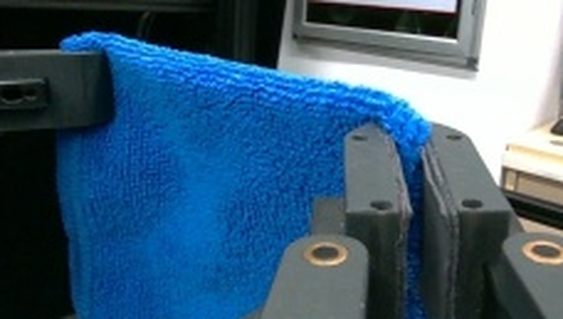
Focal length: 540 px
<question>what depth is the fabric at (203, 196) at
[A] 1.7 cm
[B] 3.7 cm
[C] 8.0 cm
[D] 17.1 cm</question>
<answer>[D] 17.1 cm</answer>
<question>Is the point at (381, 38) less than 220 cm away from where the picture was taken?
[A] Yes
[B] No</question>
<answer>[A] Yes</answer>
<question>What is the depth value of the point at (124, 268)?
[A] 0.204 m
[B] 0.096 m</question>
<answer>[A] 0.204 m</answer>
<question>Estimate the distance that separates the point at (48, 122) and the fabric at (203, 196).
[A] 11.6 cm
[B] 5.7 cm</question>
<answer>[B] 5.7 cm</answer>
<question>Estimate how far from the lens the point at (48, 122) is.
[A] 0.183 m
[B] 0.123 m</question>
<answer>[A] 0.183 m</answer>
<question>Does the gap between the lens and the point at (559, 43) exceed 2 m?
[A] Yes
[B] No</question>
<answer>[B] No</answer>
